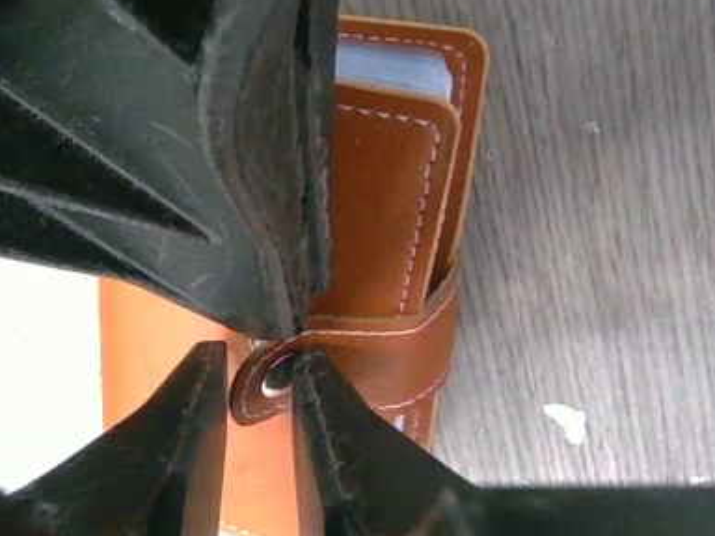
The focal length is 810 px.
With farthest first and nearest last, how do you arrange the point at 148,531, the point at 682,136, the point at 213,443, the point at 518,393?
the point at 518,393 → the point at 682,136 → the point at 213,443 → the point at 148,531

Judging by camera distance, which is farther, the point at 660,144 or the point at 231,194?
the point at 660,144

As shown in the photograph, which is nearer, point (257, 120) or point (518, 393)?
point (257, 120)

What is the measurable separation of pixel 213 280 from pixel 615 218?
76 millimetres

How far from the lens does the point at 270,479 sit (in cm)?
16.3

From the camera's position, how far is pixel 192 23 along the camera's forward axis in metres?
0.06

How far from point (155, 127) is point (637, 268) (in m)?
0.10

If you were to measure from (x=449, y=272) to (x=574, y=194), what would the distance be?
0.03 meters

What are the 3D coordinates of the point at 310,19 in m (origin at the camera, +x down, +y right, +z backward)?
(-0.027, -0.005, -0.086)

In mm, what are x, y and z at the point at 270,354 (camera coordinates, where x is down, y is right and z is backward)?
(15, -16, -143)

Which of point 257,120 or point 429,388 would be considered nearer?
point 257,120

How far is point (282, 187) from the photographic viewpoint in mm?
92

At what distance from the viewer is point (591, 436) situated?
173 millimetres

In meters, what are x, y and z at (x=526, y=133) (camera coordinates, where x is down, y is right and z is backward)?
(-0.024, 0.030, -0.149)

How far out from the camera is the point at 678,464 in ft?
0.56

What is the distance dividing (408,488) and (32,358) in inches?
6.32

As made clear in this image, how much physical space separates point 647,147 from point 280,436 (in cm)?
8.5

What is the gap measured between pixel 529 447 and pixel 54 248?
0.367 ft

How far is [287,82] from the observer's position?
0.260 feet

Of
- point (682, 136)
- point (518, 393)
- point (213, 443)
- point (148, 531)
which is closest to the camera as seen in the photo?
point (148, 531)

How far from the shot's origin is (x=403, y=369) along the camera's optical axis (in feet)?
0.48

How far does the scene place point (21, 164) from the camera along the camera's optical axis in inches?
3.52

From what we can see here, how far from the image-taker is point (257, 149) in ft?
0.25
